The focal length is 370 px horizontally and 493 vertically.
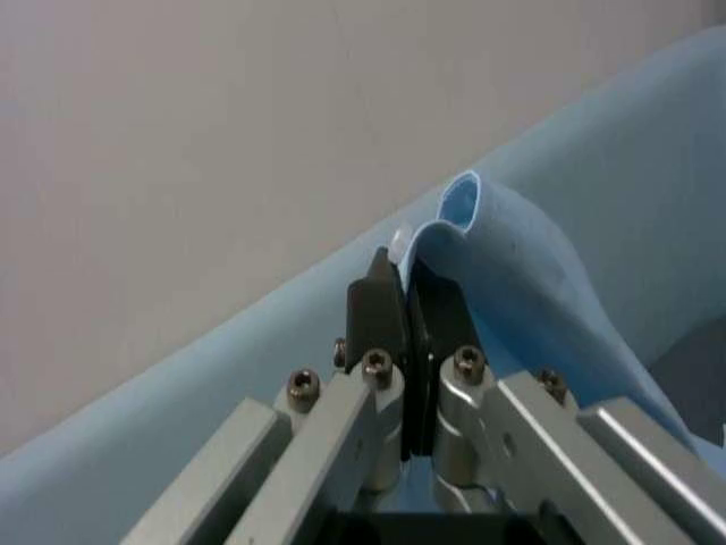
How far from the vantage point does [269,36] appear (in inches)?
22.29

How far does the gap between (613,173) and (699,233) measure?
20.0 cm

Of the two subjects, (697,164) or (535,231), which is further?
(697,164)

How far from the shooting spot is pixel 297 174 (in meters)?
0.601

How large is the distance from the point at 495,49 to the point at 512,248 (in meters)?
0.609

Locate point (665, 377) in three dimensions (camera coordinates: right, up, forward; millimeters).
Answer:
(486, -122, 579)

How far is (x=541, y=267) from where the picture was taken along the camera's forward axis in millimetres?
136

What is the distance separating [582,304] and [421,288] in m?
0.068

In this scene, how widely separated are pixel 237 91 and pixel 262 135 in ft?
0.199

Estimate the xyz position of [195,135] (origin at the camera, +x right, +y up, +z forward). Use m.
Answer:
(-0.253, 0.161, 0.565)

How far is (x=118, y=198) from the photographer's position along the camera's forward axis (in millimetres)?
557

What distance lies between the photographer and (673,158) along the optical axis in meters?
0.620

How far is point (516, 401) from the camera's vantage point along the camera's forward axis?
79mm

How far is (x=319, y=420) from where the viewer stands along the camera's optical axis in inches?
3.05

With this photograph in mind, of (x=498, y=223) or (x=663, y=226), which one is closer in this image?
(x=498, y=223)

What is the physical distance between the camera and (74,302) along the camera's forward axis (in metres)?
0.564

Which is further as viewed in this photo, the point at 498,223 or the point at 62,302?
the point at 62,302

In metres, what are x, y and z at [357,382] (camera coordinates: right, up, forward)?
(0.000, -0.019, 0.088)

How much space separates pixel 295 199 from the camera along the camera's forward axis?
0.607 metres

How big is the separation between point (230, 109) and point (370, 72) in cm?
22.7

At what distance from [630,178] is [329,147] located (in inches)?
19.95
